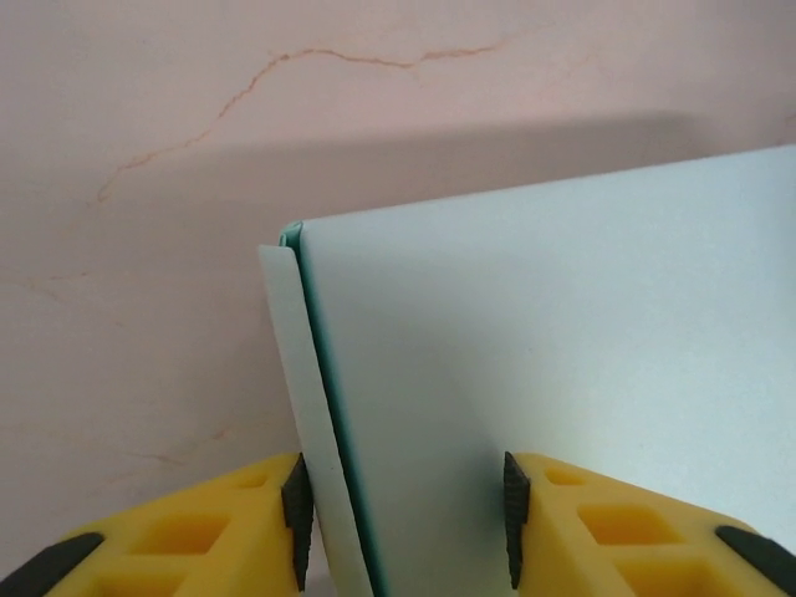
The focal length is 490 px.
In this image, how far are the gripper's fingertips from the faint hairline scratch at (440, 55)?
12.7 cm
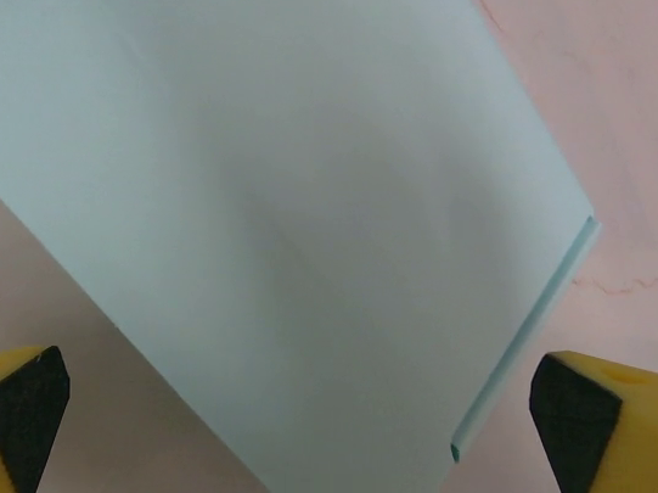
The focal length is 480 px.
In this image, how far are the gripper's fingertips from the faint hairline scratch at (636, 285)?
24.1 cm
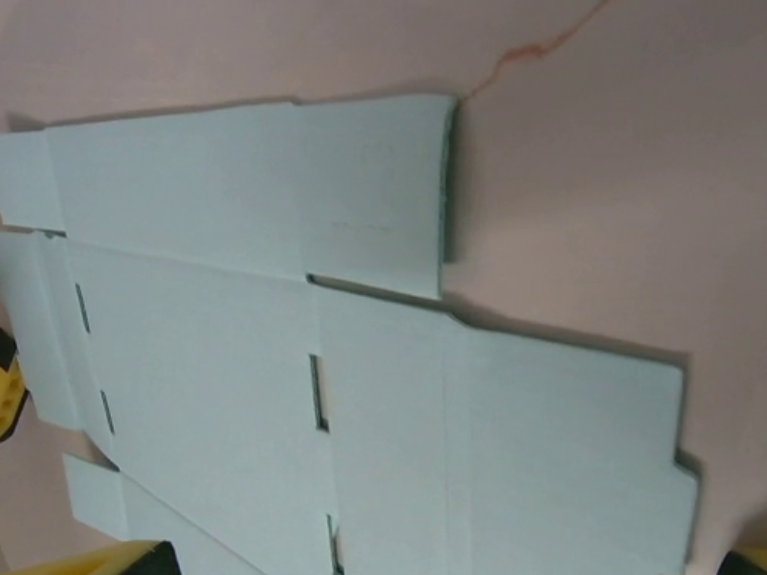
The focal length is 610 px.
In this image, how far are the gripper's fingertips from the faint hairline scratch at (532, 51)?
8.0 cm
